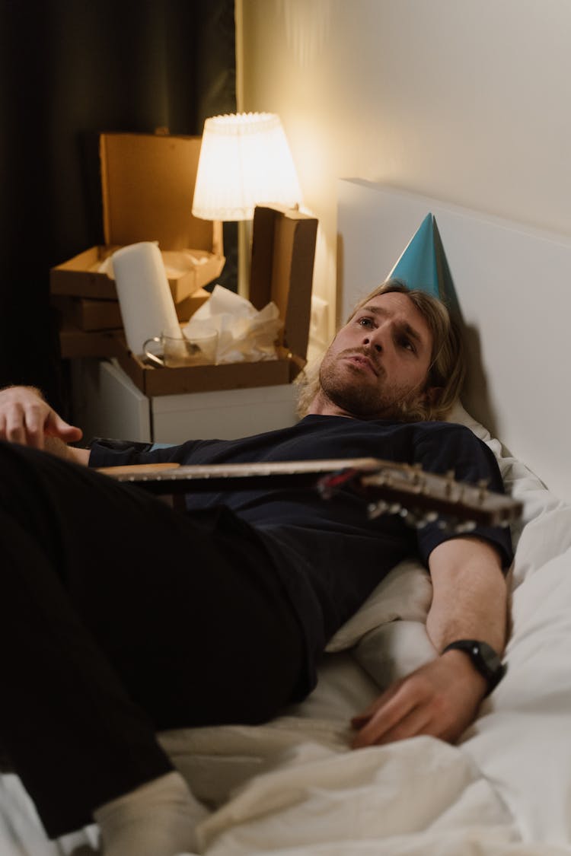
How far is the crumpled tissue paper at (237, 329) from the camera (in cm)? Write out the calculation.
Opposite edges: (183, 328), (281, 328)
Actual span ≈ 25.1 cm
Span in pixels = 281 - 183 = 98 px
Focal length ≈ 930 px
Depth = focal length × actual span / span in pixels = 930 × 25.1 / 98 = 238.2 cm
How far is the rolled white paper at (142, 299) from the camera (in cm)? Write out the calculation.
Opposite edges: (130, 245), (155, 341)
Actual span ≈ 25.3 cm
Span in pixels = √((155 - 130)² + (341 - 245)²) = 99 px
Depth = focal length × actual span / span in pixels = 930 × 25.3 / 99 = 237.7 cm
